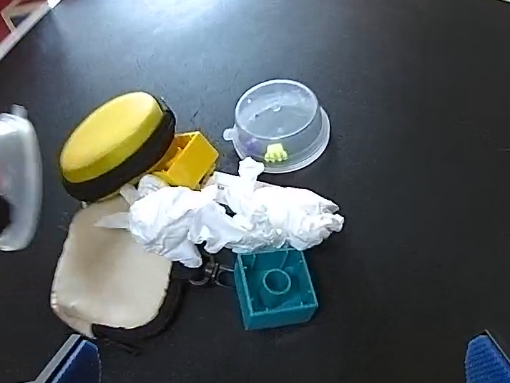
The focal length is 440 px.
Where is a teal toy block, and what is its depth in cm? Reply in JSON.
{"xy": [274, 282], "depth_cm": 20.0}
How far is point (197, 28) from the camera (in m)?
0.352
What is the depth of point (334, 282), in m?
0.218
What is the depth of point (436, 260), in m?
0.216
